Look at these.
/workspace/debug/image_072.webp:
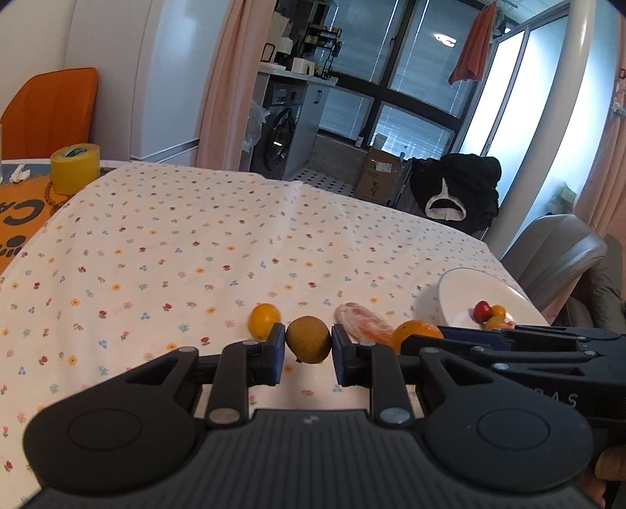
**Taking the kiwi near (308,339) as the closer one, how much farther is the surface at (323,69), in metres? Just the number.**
2.074

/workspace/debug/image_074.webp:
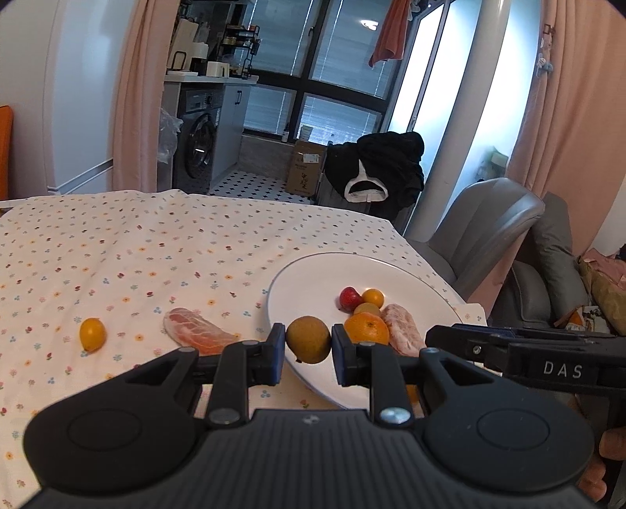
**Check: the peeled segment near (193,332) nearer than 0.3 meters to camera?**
yes

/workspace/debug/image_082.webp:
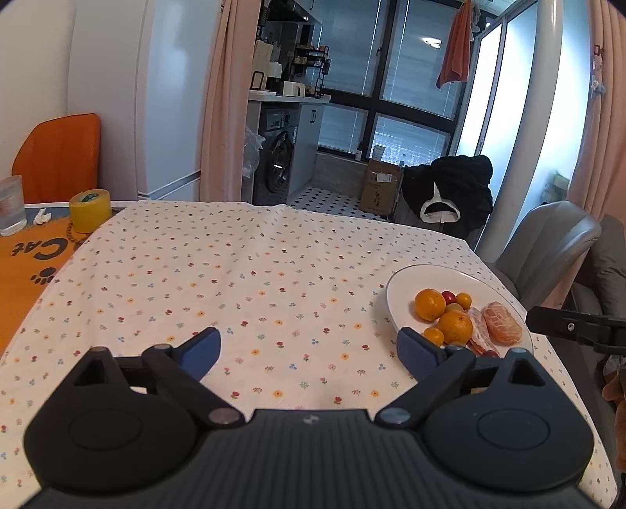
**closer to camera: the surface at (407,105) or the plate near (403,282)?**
plate near (403,282)

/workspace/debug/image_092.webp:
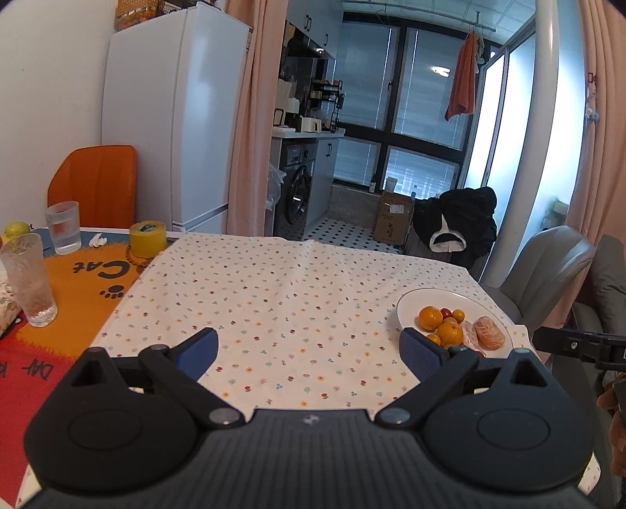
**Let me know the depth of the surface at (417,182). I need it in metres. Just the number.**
2.752

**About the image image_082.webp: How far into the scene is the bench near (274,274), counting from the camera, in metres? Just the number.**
0.375

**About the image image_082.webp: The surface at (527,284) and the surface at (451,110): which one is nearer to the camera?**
surface at (527,284)

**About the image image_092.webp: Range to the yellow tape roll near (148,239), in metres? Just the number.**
0.500

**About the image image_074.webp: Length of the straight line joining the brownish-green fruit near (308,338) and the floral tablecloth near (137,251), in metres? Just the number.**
0.264

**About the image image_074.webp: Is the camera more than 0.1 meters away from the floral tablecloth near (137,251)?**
yes

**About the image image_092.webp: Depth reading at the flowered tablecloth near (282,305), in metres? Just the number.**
0.440

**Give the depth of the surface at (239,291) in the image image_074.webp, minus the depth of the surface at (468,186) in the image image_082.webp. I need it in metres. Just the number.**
-0.792

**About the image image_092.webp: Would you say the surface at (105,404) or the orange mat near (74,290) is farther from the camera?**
orange mat near (74,290)

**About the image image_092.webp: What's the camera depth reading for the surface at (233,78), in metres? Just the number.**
1.012

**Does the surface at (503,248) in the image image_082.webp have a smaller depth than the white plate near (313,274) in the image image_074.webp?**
no

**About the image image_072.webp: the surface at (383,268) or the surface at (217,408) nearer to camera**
surface at (217,408)

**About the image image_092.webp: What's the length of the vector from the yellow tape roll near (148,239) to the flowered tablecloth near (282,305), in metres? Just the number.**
0.298

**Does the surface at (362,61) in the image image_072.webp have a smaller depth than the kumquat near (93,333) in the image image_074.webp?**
no

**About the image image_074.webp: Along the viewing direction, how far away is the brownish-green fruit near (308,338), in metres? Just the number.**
0.137

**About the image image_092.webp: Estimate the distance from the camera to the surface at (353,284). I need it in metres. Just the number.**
0.535

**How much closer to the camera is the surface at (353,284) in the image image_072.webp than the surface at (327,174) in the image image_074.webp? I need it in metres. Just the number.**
0.848

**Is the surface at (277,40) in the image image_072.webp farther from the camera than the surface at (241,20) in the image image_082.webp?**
yes

